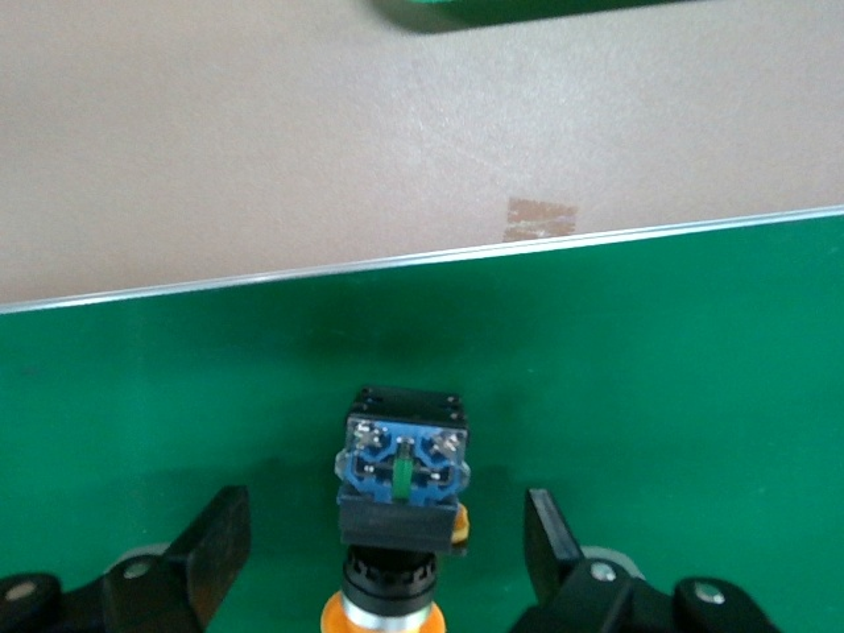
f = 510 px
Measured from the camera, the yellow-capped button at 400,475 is 129 millimeters away.
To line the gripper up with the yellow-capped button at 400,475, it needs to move 4 millimeters right.
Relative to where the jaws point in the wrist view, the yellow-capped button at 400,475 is 24 millimeters up.
